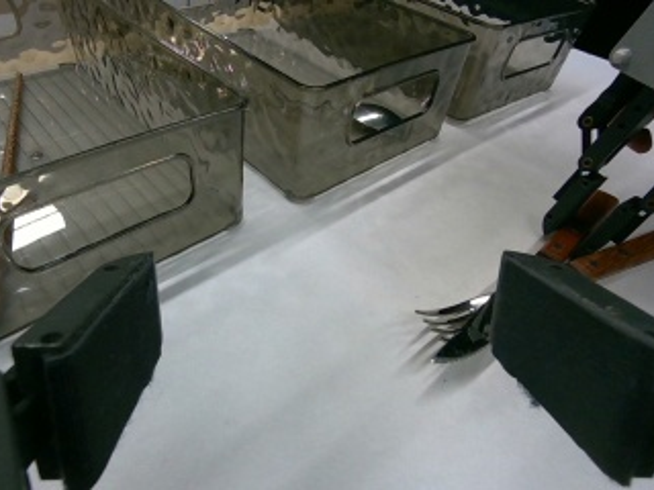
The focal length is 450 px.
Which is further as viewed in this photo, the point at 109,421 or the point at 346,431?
the point at 346,431

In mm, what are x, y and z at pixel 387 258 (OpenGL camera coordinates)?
(33, -7, -253)

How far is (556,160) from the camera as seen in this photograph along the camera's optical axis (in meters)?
0.353

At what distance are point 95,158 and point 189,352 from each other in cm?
9.1

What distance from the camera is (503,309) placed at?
94mm

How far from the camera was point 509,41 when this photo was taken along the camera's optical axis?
33.9 centimetres

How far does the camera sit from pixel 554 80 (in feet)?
1.520

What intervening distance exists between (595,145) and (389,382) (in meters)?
0.174

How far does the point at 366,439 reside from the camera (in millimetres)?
178

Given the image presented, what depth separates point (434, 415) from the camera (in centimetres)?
19.0

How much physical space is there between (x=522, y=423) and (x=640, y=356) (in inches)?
5.72

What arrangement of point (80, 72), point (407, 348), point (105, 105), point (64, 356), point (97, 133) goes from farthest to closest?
point (80, 72), point (105, 105), point (97, 133), point (407, 348), point (64, 356)

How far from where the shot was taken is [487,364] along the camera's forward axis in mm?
211

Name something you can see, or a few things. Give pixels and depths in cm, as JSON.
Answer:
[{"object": "fork tines", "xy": [454, 311], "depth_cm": 22.6}]

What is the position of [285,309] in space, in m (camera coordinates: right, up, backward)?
(-0.021, -0.032, -0.219)

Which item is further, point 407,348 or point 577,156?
point 577,156

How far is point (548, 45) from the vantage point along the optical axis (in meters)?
0.385
